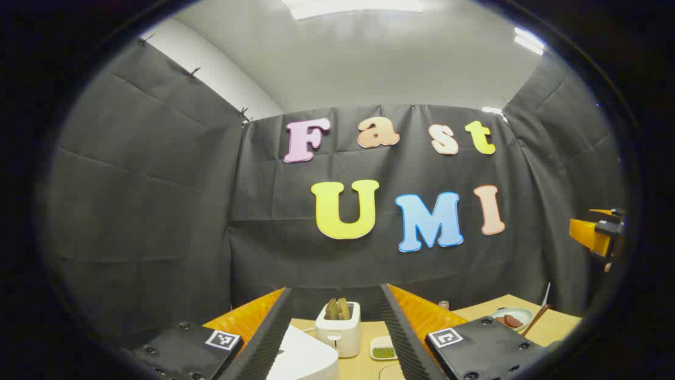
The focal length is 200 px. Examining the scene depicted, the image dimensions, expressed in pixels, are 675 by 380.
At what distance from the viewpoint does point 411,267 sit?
0.818 m

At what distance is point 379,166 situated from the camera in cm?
103.1

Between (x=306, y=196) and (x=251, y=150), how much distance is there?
59.9 cm

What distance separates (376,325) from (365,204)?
67.1cm

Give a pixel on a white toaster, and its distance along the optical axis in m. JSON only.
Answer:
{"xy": [339, 330], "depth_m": 0.427}

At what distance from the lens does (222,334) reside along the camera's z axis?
0.202 ft

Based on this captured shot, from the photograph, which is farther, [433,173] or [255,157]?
[255,157]

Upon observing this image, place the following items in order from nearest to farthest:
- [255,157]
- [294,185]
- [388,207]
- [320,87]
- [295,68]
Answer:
[388,207]
[294,185]
[255,157]
[295,68]
[320,87]

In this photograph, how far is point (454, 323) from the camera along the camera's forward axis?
0.069 m

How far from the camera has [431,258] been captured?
0.813 meters

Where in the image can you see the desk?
(365,378)

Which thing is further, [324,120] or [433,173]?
[324,120]

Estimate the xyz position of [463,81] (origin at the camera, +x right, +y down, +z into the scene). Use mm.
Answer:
(1720, -1753, 1848)

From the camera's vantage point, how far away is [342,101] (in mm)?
2877

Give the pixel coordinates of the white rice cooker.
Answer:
(301, 371)

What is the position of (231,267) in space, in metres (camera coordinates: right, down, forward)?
(-0.635, 0.509, 0.946)

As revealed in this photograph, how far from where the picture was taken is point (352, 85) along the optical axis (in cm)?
249.8

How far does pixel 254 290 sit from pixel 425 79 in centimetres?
316.0

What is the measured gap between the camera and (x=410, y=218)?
90.8 cm

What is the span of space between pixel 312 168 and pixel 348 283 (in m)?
0.727
